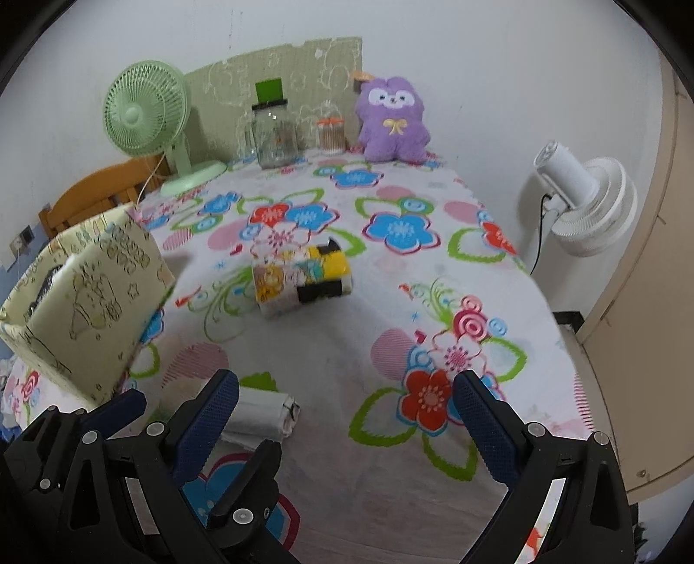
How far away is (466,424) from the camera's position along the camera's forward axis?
93 mm

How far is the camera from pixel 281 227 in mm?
298

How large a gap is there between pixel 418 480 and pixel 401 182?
0.381 meters

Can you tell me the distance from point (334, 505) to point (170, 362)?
156 millimetres

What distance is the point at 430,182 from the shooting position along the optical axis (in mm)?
377

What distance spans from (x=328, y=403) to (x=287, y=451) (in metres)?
0.038

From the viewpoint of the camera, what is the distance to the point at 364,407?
0.145 meters

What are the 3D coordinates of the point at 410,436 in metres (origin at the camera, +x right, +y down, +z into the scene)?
(0.036, 0.077, 0.130)

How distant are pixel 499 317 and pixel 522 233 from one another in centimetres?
70.5

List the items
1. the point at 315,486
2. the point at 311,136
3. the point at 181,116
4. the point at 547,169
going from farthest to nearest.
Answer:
the point at 311,136 → the point at 547,169 → the point at 181,116 → the point at 315,486

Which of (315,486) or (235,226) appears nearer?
(315,486)

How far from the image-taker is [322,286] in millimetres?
197

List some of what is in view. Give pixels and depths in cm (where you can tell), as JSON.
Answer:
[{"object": "green lid", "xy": [270, 91], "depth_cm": 37.7}, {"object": "green fan", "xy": [148, 117], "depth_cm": 30.6}, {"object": "small jar", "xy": [332, 135], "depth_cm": 48.1}, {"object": "white fan", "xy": [586, 208]}, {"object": "wooden chair", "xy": [100, 195]}, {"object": "purple plush", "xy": [393, 122], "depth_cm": 41.3}]

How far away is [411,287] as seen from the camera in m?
0.212

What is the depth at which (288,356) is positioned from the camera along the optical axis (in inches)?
6.84

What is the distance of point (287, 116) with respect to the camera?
0.422 meters

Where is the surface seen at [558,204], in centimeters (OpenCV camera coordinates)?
(49.9, -21.8, 44.8)

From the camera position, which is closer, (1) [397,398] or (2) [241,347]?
(1) [397,398]
